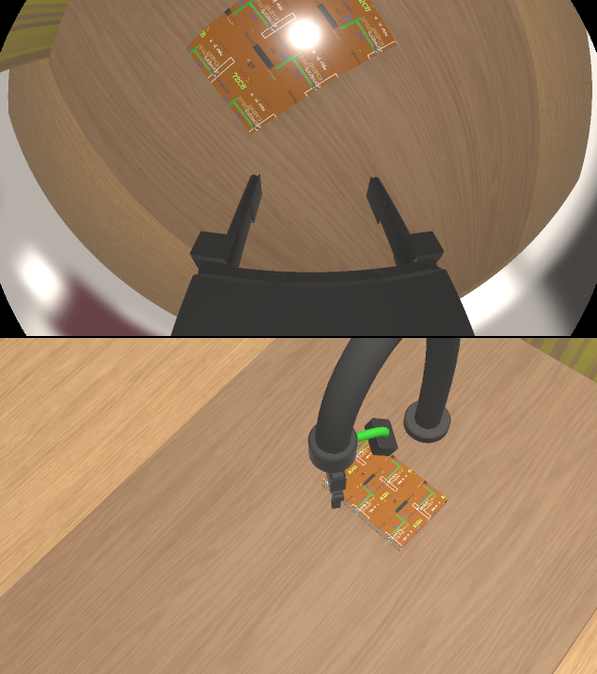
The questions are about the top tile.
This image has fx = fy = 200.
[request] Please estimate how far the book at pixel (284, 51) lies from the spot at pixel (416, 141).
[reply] Around 20.3 cm, point to point.
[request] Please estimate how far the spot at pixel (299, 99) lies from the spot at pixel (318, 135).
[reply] Around 5.6 cm, point to point.
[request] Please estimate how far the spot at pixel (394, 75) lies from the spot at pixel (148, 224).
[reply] Around 193.1 cm, point to point.
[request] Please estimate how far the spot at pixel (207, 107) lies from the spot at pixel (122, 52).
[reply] Around 18.2 cm, point to point.
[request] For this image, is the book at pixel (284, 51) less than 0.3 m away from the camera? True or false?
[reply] True.
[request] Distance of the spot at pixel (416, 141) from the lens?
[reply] 23.9 cm or so.
